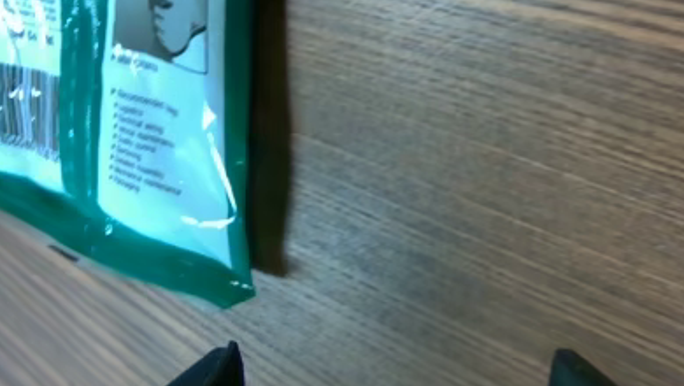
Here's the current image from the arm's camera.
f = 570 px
Where along the depth axis is the spot at (32, 113), counting from the camera? Answer: 0.21 m.
Work out how far the spot at (393, 74) is from the camera's viewpoint. Answer: 0.14 m.
Is the spot at (62, 51) located more distant from the camera compared to the spot at (646, 328)? (yes/no) Answer: Yes.
Please estimate how far the spot at (646, 328) lies from the spot at (353, 116). Answer: 0.09 m.
